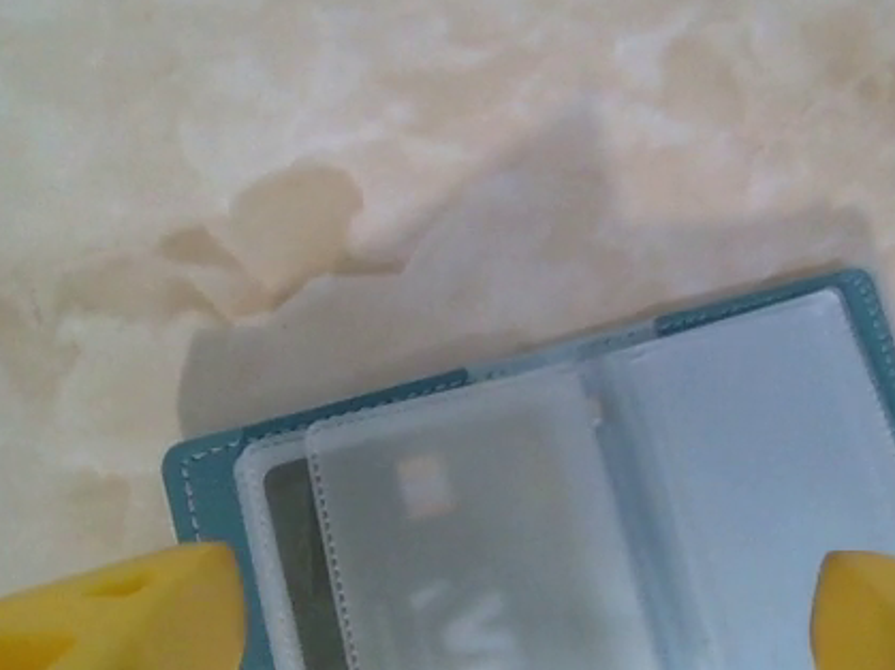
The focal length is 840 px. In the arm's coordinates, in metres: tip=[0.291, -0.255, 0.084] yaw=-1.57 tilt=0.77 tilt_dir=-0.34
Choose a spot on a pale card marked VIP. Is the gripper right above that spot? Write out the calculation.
Pale card marked VIP: at (460, 619)
Going straight down, the gripper lands at: (416, 559)
Gap right in the image ≈ 0.008 m
Gap up in the image ≈ -0.011 m
Image right, in the arm's axes = (cos(yaw), sin(yaw)) = (cos(-1.57), sin(-1.57)) = (0.001, -1.000)
Image up, in the arm's axes = (-sin(yaw), cos(yaw)) = (1.000, 0.001)
Move = gap right × image right + gap up × image up = 0.008 × (0.001, -1.000) + (-0.011) × (1.000, 0.001) = (-0.011, -0.008) m
New position = tip + move = (0.291, -0.255) + (-0.011, -0.008) = (0.280, -0.263) m
Length of the move = √((-0.011)² + (-0.008)²) = 0.014 m
Lined up (within 0.02 m)? 0.014 < 0.02, so yes
